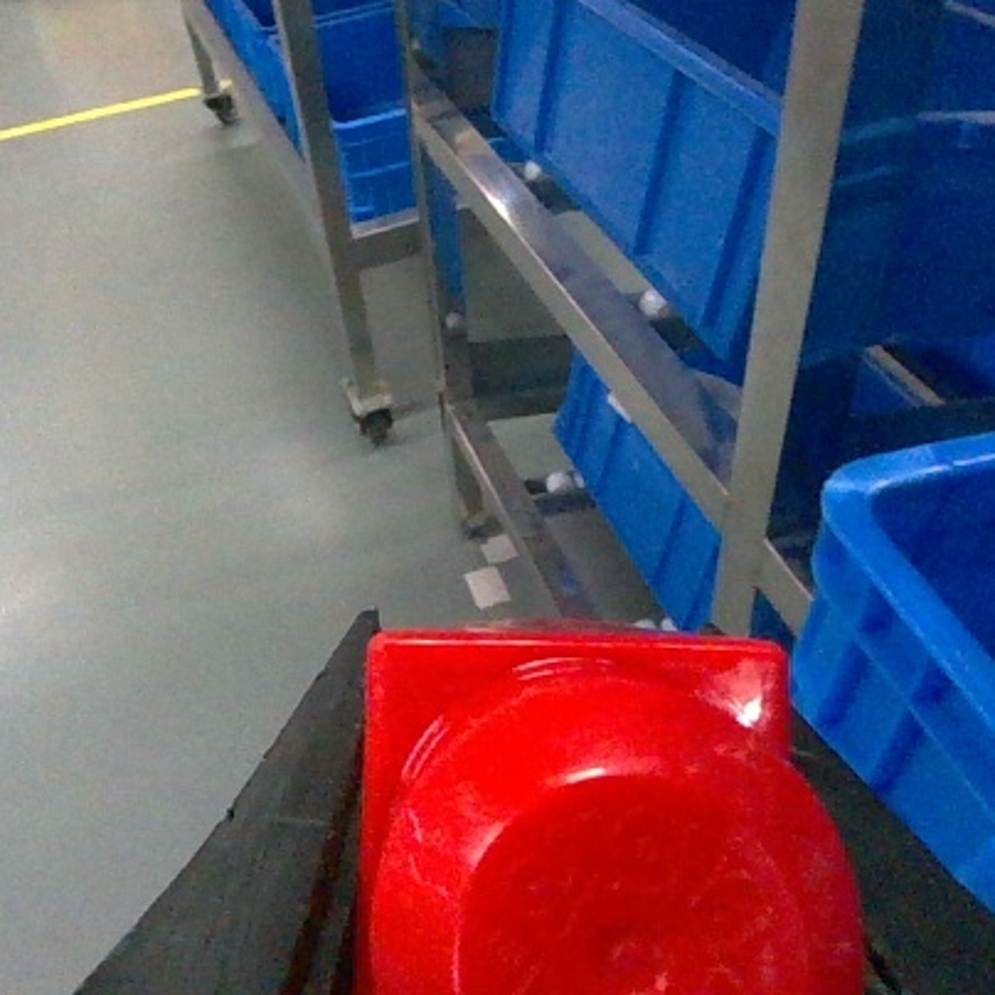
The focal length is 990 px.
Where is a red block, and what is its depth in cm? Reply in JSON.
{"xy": [604, 845], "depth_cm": 6.3}
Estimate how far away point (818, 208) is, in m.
0.419
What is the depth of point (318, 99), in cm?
126.7
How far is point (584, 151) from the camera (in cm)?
79.8
